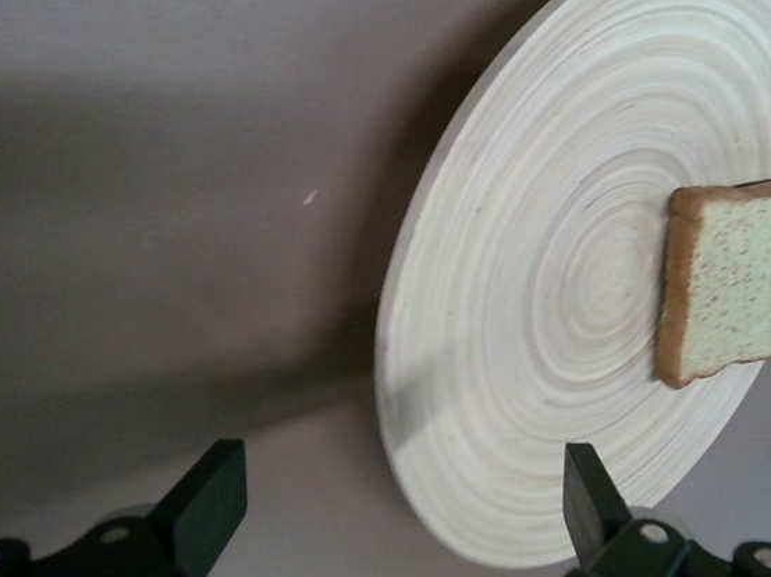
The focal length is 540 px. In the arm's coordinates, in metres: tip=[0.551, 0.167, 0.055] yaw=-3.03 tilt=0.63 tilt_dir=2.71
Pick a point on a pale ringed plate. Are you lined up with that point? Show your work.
Pale ringed plate: at (547, 327)
Going straight down, the gripper lands at: (379, 418)
Offset right in the picture ≈ 0.101 m
Offset up in the picture ≈ -0.012 m (measured parallel to the ground, though from here the point appears above the landing spot)
Picture right, in the arm's axes = (cos(yaw), sin(yaw)) = (cos(-3.03), sin(-3.03)) = (-0.994, -0.111)
Picture up, in the arm's axes = (-sin(yaw), cos(yaw)) = (0.111, -0.994)
Move = offset right × picture right + offset up × picture up = 0.101 × (-0.994, -0.111) + (-0.012) × (0.111, -0.994) = (-0.102, 0.001) m
New position = tip + move = (0.551, 0.167) + (-0.102, 0.001) = (0.449, 0.168) m
Distance to move = √((-0.102)² + 0.001²) = 0.102 m
Lined up (within 0.02 m)? 0.102 ≥ 0.02, so no
